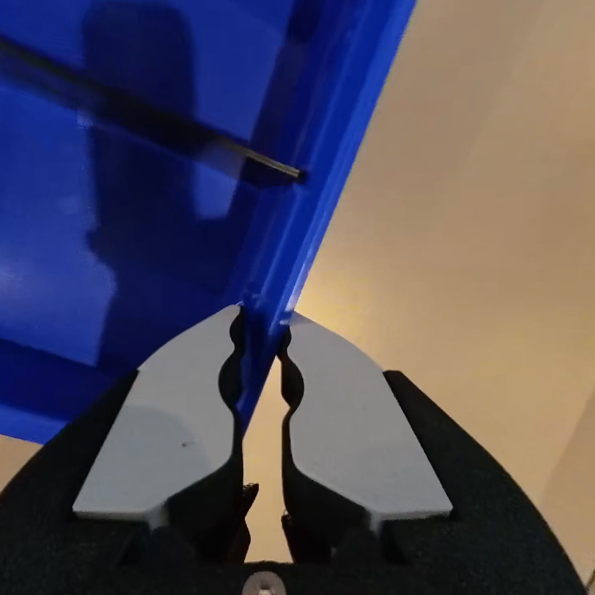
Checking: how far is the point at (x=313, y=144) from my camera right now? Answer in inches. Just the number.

5.4

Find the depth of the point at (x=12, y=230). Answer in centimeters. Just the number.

18.4

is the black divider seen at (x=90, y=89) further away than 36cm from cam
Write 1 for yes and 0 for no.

0

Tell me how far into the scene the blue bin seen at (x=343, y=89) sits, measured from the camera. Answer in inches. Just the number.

5.0

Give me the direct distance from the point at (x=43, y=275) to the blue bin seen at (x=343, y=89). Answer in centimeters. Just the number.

17.2

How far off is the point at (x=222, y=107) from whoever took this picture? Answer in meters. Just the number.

0.193

